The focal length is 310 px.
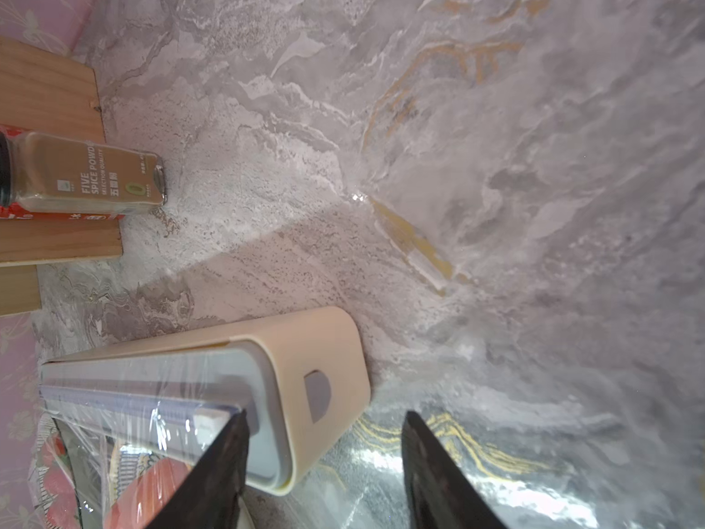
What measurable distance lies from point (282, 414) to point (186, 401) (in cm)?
5.4

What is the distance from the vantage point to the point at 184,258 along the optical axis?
0.233m

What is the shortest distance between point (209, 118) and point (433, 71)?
6.11 inches

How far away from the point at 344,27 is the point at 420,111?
0.191 ft

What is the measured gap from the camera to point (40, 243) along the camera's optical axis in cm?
24.0

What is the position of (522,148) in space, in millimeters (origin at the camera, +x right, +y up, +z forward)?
(59, 38, 113)

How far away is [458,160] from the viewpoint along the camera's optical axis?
0.124m

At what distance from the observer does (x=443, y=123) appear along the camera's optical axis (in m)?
0.126

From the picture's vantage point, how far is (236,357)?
0.110m

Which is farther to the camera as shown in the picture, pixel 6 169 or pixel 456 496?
pixel 6 169

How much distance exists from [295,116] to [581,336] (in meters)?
0.154

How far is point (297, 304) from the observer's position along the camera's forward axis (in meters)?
0.174

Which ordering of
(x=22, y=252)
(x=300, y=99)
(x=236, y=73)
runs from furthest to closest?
(x=22, y=252)
(x=236, y=73)
(x=300, y=99)

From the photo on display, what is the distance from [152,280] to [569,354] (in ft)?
0.987

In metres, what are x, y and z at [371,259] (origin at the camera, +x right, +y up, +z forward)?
(0.008, 0.003, 0.147)

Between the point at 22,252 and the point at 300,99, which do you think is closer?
the point at 300,99

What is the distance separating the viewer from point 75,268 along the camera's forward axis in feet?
1.254

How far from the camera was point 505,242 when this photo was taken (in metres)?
0.119

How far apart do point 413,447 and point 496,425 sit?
55mm

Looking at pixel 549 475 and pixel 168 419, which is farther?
pixel 168 419

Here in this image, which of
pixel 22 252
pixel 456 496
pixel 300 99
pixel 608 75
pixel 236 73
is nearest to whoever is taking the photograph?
pixel 456 496

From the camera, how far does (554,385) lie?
115 mm

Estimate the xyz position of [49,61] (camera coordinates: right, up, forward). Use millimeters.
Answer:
(-302, 188, 267)
